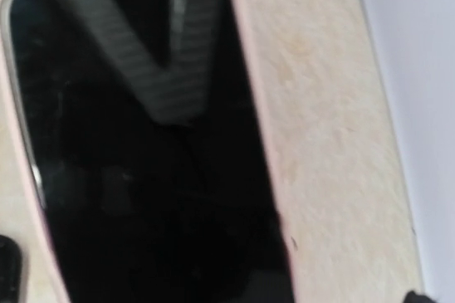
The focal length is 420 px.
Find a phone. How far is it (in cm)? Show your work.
Location: (153, 212)
Edge pixels: (20, 160), (264, 117)
Span in the image = sqrt((264 - 20)^2 + (160 - 117)^2) = 248 px
Physical span: about 7.4 cm
Depth = focal length * physical span / span in the image = 420 * 7.4 / 248 = 12.5 cm
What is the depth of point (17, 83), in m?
0.113
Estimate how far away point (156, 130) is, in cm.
12.3
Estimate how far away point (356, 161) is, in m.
0.464
